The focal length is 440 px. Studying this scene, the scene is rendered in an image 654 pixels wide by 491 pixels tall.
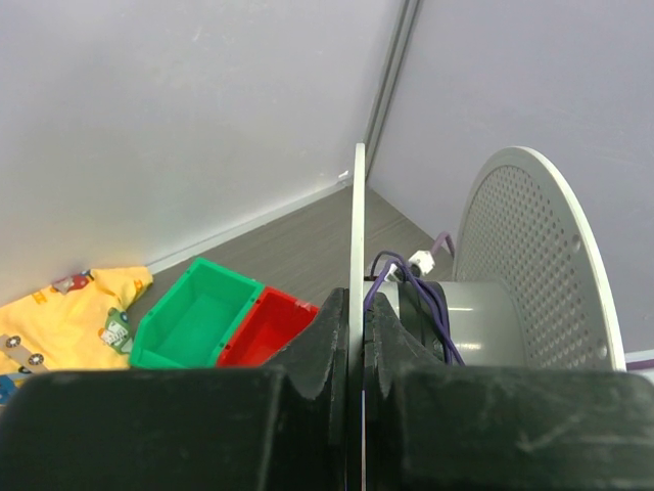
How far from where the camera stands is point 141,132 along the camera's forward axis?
2.117 ft

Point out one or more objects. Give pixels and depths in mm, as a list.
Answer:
- red bin (271, 322): 749 mm
- green bin (195, 318): 738 mm
- yellow printed cloth (52, 327): 671 mm

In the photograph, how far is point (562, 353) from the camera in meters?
0.129

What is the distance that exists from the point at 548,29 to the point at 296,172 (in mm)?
529

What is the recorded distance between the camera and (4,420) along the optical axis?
0.033 metres

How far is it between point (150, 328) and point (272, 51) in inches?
18.03

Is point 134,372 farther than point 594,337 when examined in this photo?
No

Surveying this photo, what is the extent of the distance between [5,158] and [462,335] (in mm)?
591

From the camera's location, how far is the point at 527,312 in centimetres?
15.7

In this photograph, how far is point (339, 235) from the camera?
0.935 meters

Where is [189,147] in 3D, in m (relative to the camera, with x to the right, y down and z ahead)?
(-0.215, -0.154, 0.717)

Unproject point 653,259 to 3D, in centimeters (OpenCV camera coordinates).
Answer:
(53.0, 2.2, 66.9)

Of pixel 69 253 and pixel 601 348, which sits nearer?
pixel 601 348

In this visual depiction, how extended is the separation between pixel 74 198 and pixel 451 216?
0.694 m

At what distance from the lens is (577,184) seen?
71.8 centimetres

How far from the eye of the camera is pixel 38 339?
66.0 centimetres

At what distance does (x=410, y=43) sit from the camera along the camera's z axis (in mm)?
867

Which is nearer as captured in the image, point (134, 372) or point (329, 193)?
point (134, 372)
